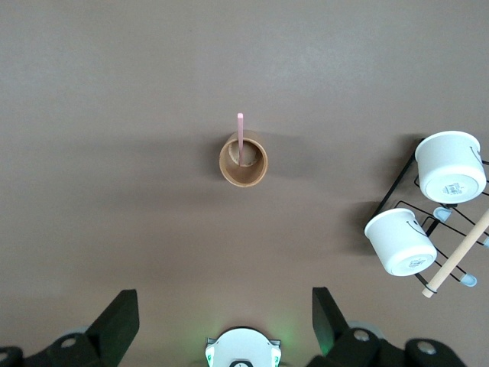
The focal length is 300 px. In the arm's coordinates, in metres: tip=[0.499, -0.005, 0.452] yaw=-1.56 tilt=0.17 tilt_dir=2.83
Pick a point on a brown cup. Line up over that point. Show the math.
Brown cup: pixel (247, 175)
Going straight down, the gripper lands at: (250, 154)
Offset right in the image ~ -0.003 m
Offset up in the image ~ -0.029 m
Image right, in the arm's axes = (cos(yaw), sin(yaw)) = (cos(-1.56), sin(-1.56)) = (0.011, -1.000)
Image up, in the arm's axes = (-sin(yaw), cos(yaw)) = (1.000, 0.011)
Move = offset right * image right + offset up * image up = -0.003 * (0.011, -1.000) + (-0.029) * (1.000, 0.011) = (-0.029, 0.003) m
Goal = tip + move = (0.499, -0.005) + (-0.029, 0.003) = (0.470, -0.002) m
Length of the move = sqrt((-0.029)**2 + 0.003**2) = 0.029 m
Lined up to begin with (within 0.02 m)? 0.029 >= 0.02, so no
